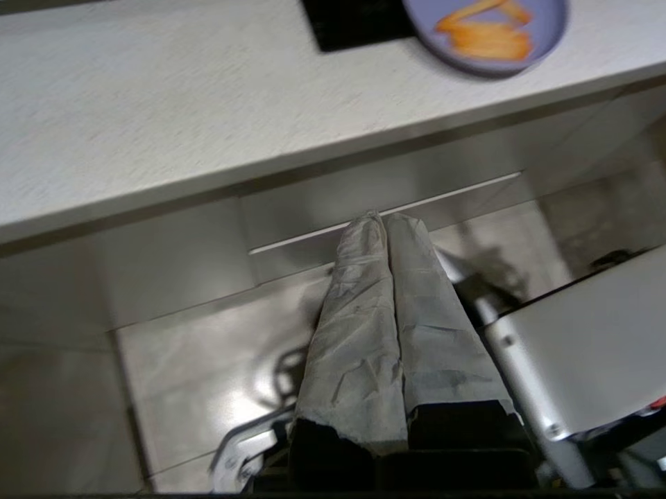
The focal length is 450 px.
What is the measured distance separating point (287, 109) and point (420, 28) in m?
0.171

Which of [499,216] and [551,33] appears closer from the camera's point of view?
[551,33]

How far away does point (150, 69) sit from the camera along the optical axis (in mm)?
459

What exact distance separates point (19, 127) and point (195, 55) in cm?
18.0

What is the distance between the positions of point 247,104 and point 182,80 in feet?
0.229

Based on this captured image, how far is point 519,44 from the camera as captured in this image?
0.505m

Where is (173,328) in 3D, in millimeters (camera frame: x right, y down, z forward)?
(-427, 214, 1213)

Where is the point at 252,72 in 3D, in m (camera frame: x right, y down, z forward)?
(-0.084, -0.185, 0.474)

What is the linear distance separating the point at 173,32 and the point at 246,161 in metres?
0.163

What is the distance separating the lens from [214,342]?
1.218 meters

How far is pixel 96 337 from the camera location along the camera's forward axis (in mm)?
1026

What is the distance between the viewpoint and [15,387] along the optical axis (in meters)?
0.668

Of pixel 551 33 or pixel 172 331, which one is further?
pixel 172 331

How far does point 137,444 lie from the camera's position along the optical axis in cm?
113.7

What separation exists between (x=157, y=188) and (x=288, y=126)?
0.143 metres

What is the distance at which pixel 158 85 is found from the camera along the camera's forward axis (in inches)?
17.96

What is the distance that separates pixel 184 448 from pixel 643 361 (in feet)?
3.518

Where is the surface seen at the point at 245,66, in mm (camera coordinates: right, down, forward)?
(-91, -191, 474)

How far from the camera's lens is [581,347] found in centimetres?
43.8

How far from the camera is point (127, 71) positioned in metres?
0.456
